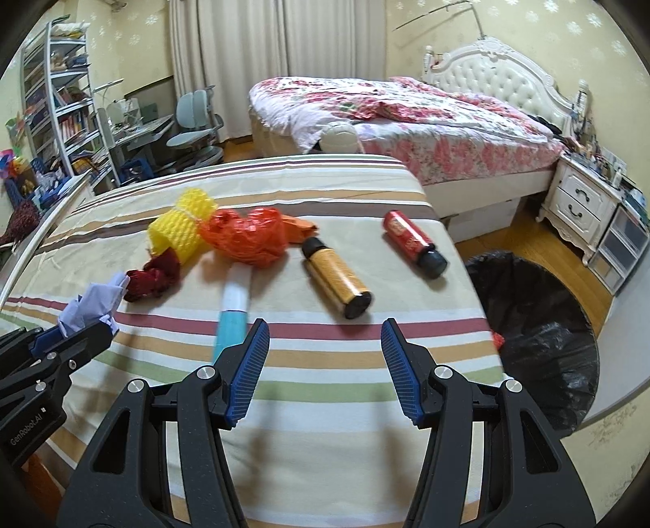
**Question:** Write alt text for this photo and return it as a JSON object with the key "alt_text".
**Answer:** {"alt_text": "Black robot grippers in front of a striped tabletop holding small bottles and crumpled items, with a bed and a bookshelf in the room behind."}

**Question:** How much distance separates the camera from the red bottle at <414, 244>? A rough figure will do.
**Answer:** 194 millimeters

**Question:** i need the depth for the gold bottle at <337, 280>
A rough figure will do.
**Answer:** 164 millimeters

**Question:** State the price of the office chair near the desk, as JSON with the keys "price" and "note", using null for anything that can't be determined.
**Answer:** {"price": null, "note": "The chair's price can't be told from the photo."}

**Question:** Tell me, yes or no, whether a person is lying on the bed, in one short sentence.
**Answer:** No, nobody is lying on the bed.

